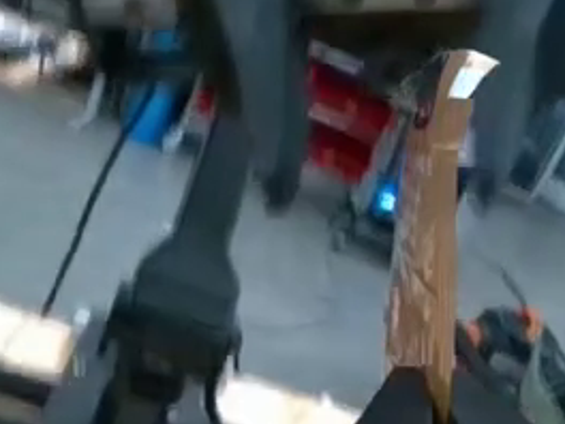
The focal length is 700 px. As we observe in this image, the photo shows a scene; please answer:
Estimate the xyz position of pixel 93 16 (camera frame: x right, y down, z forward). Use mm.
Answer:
(-50, -52, 202)

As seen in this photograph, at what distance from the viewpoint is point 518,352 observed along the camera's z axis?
1.977 metres

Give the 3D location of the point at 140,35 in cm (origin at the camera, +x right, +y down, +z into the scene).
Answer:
(-4.0, -5.0, 21.1)

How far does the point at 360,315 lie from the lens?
10.471 ft

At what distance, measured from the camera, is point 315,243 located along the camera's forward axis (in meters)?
3.884

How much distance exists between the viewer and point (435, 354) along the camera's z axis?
9.3cm

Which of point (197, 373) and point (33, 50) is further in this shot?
point (33, 50)

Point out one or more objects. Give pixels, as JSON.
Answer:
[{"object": "sachet", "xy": [424, 258]}]

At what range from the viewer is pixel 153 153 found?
4.272 m

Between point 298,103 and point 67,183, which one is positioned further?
point 67,183

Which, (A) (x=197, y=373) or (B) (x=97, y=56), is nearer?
(B) (x=97, y=56)

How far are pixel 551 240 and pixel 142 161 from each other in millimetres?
2917

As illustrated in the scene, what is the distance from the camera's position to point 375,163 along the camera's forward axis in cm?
419.9

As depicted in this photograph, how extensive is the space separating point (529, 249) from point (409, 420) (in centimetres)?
514.5

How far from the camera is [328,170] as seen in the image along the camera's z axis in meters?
4.312

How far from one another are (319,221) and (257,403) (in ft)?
11.949

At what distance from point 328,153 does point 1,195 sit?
1984 millimetres

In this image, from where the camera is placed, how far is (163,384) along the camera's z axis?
0.486 metres
